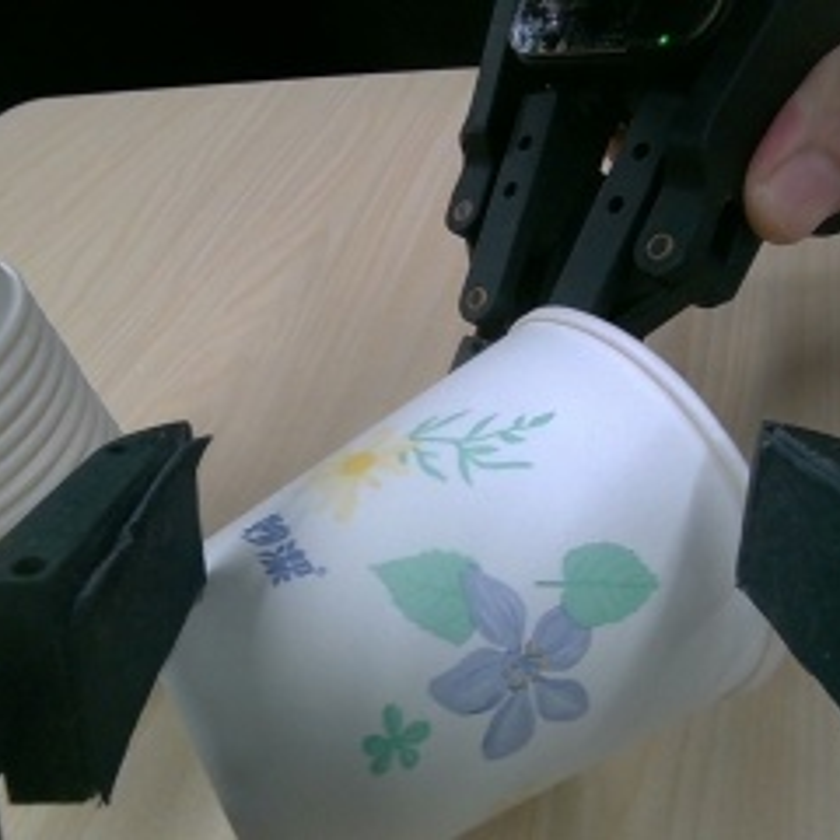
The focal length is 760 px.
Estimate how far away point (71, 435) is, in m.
0.178
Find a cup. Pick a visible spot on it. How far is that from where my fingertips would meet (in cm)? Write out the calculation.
Where the fingertips would meet: at (460, 471), depth ≈ 11.4 cm
Cup: at (470, 614), depth ≈ 8.9 cm
Ahead = object depth - fingertip depth = 8.9 - 11.4 = -2.5 cm
Right of the fingertips ≈ -0.1 cm
Down from the fingertips ≈ 1.5 cm
Distance = √(ahead² + right² + down²) = √((-2.5)² + (-0.1)² + 1.5²) = 2.9 cm
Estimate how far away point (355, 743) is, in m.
0.087
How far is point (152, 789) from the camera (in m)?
0.186
